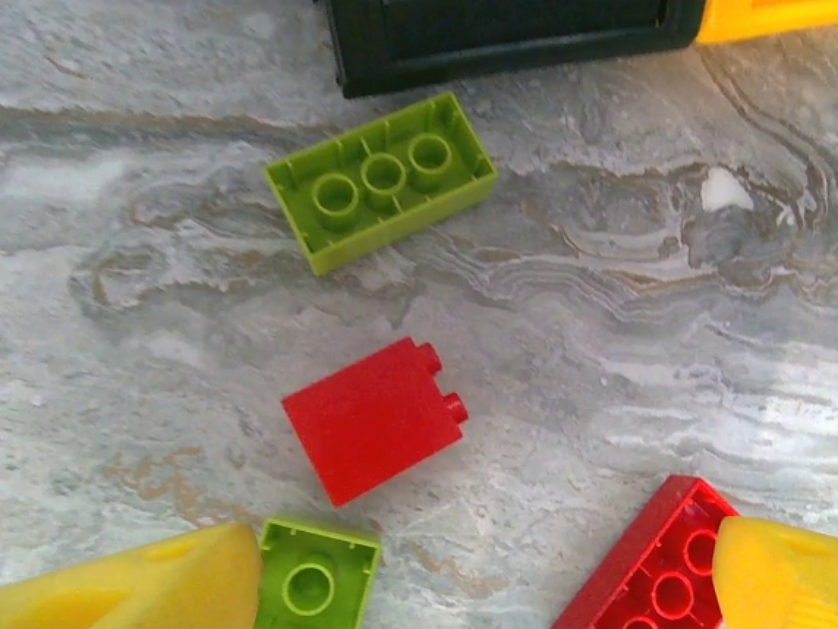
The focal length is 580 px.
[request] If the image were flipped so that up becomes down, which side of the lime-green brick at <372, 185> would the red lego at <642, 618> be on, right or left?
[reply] Right
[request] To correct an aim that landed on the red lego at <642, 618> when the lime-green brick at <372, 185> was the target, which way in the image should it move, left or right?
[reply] Left
